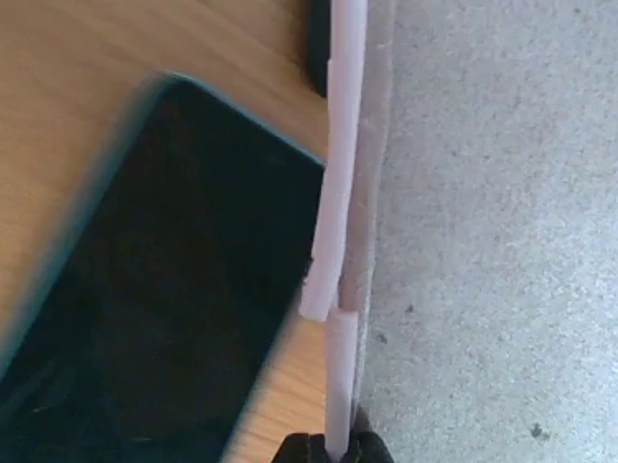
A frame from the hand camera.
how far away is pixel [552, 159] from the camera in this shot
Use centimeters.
15.4

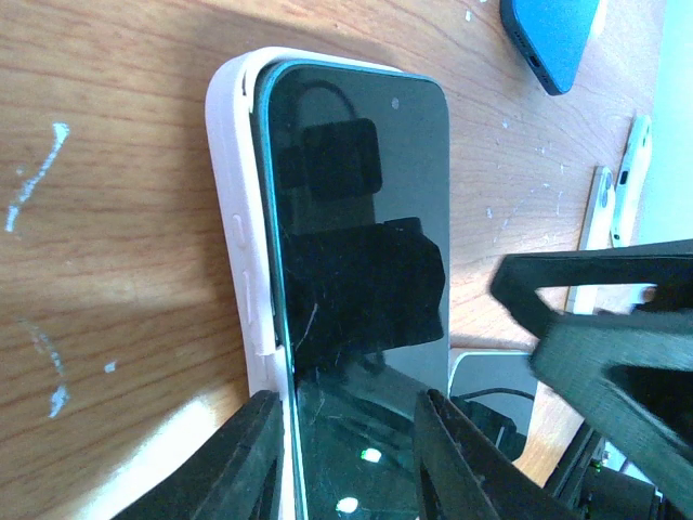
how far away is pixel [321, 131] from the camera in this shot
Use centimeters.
9.5

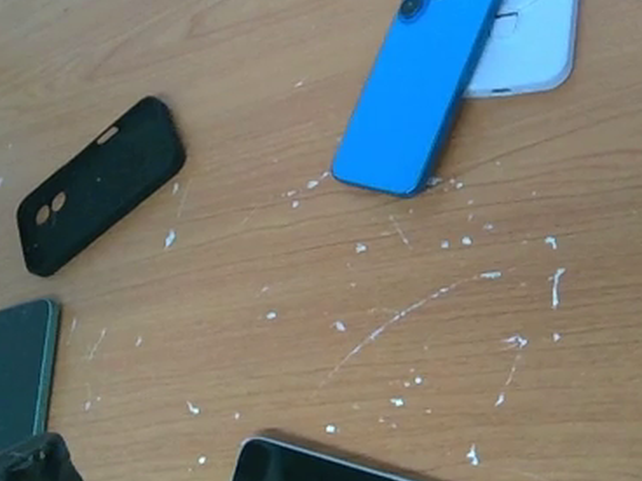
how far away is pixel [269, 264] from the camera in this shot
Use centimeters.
42.5

